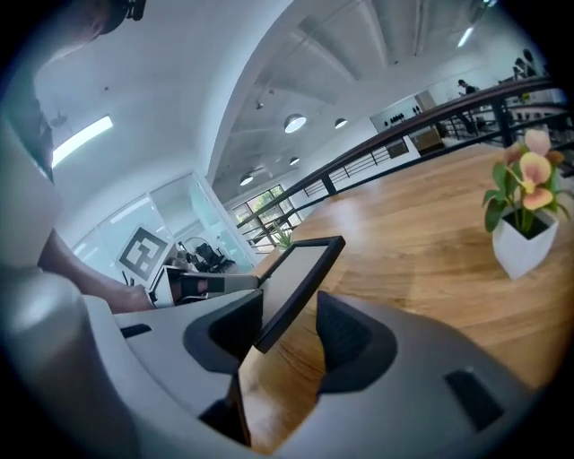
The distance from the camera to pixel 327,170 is 0.959 m.
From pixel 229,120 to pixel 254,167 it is 3.895 m.
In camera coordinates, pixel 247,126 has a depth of 3.144 m.
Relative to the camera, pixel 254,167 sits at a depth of 5.035 m.
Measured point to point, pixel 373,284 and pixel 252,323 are 0.200 m apart.
